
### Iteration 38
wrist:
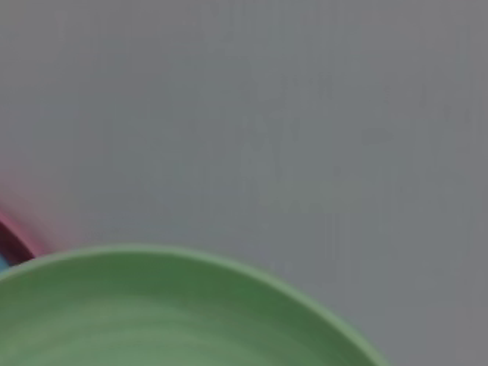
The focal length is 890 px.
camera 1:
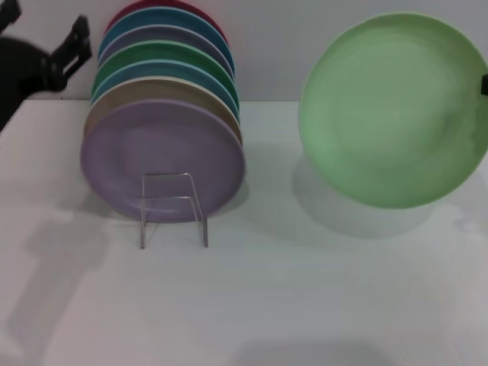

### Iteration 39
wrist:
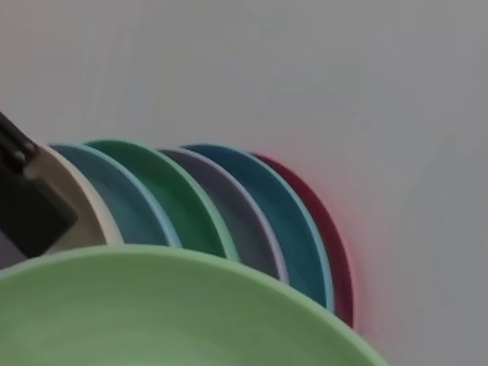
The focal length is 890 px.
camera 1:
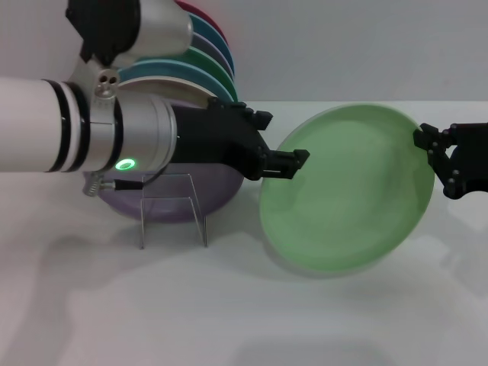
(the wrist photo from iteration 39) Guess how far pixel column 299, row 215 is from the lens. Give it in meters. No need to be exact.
0.50 m
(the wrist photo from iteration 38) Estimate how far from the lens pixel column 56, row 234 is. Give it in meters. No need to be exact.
0.51 m
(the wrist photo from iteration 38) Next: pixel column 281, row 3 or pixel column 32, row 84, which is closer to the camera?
pixel column 281, row 3
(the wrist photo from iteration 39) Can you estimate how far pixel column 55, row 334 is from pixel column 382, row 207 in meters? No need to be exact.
0.26 m
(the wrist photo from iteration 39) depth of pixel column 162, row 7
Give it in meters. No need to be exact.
0.61 m
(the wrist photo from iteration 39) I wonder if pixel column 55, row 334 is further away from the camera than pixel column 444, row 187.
no
